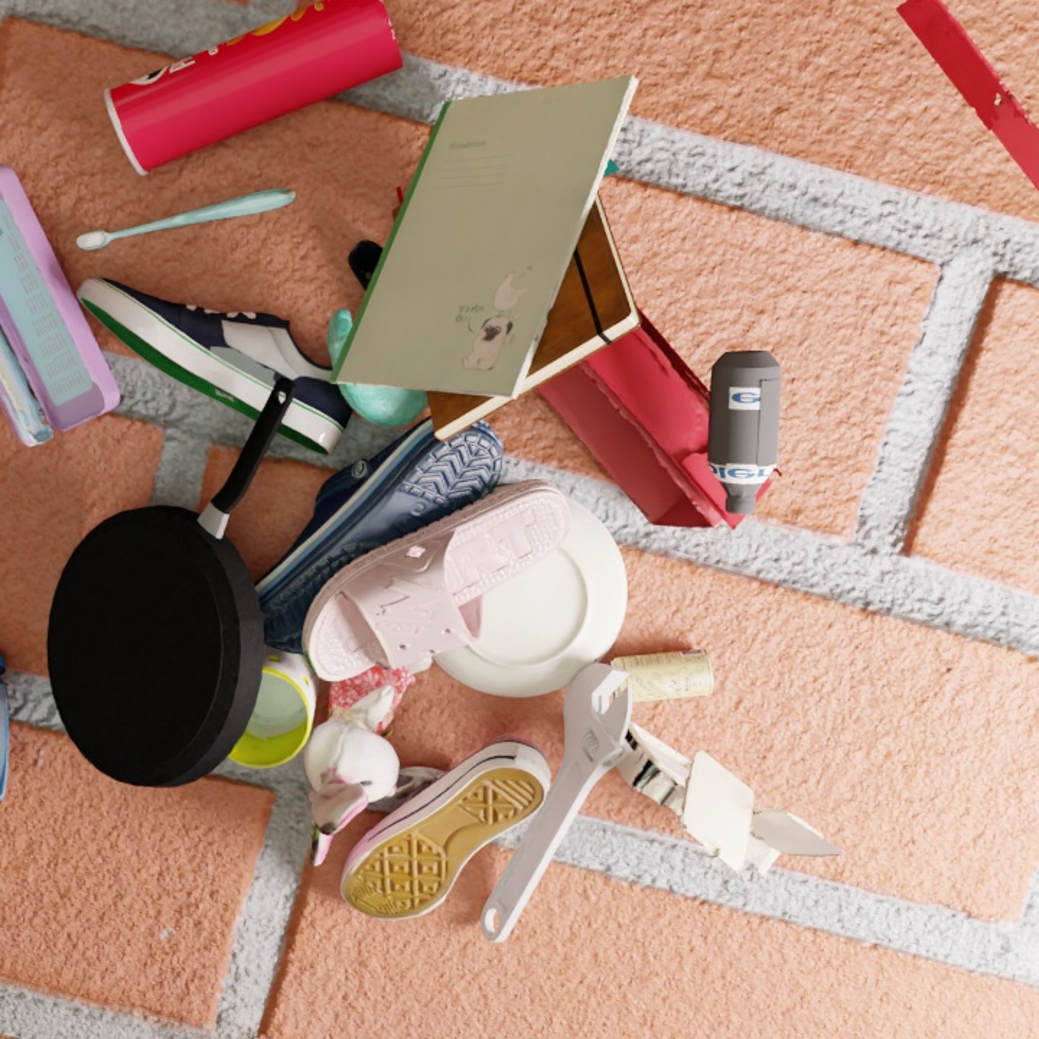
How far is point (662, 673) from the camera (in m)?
1.083
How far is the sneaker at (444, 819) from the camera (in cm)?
110.7
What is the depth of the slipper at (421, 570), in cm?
102.1
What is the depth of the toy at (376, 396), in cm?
104.1
